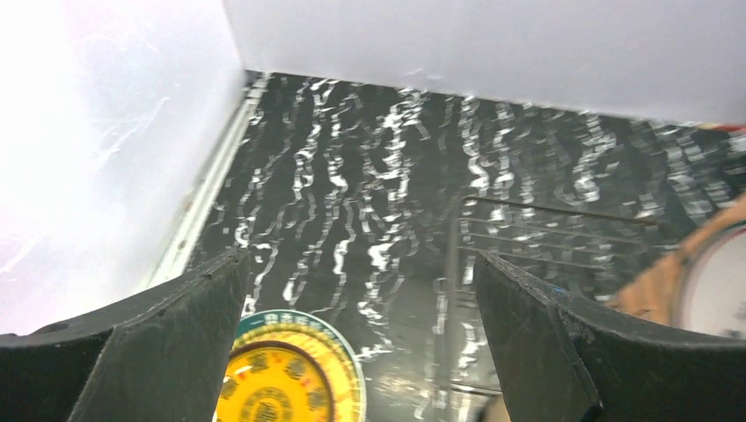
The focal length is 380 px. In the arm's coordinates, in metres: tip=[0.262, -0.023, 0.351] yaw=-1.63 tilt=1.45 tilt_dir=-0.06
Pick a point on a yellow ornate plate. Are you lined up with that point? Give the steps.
Yellow ornate plate: at (294, 374)
Where the gripper would land, going straight down: (358, 387)
Offset right in the image ≈ -0.072 m
Offset up in the image ≈ 0.015 m
Image right, in the arm's axes = (cos(yaw), sin(yaw)) = (cos(-1.63), sin(-1.63)) = (-0.059, -0.998)
Image up, in the arm's axes = (-sin(yaw), cos(yaw)) = (0.998, -0.059)
Move = offset right × image right + offset up × image up = -0.072 × (-0.059, -0.998) + 0.015 × (0.998, -0.059) = (0.019, 0.071) m
Target = tip + move = (0.262, -0.023) + (0.019, 0.071) = (0.281, 0.048) m
Length of the move = √(0.019² + 0.071²) = 0.073 m
Lined up (within 0.02 m)? 0.073 ≥ 0.02, so no
